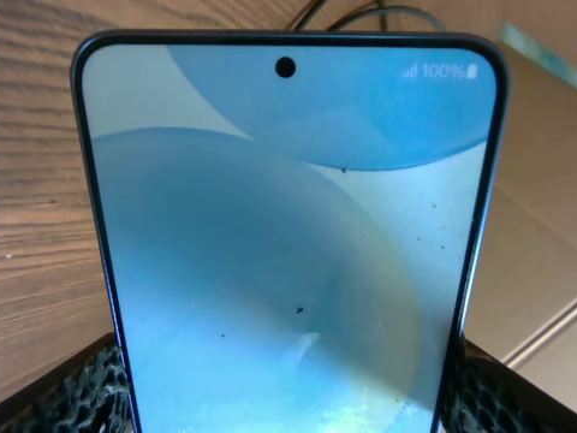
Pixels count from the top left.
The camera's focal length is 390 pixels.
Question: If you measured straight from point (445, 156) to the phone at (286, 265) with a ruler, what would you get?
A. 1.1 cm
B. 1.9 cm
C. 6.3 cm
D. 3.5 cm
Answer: D

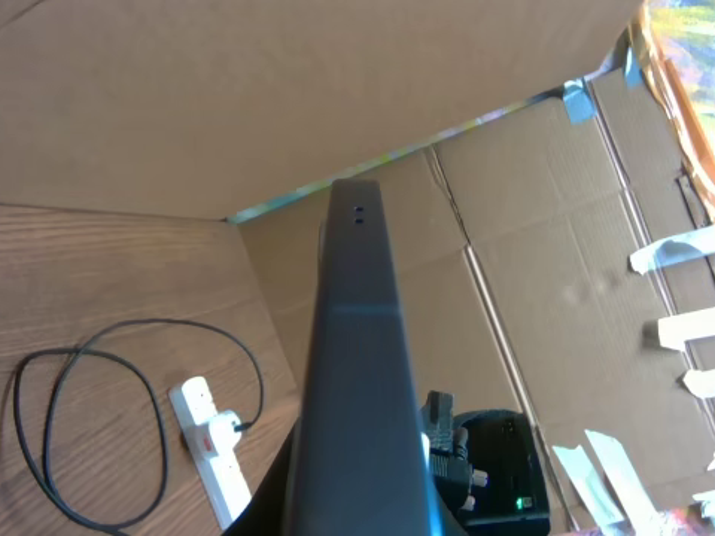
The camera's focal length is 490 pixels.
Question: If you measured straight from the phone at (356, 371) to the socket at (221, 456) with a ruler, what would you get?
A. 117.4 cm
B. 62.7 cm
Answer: B

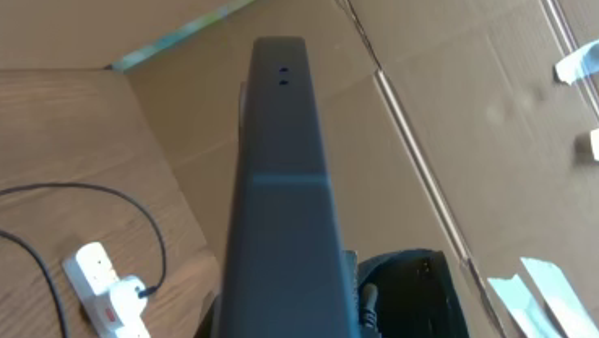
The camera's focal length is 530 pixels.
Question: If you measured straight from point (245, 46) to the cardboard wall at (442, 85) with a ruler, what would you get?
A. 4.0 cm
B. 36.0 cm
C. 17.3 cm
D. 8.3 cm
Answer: B

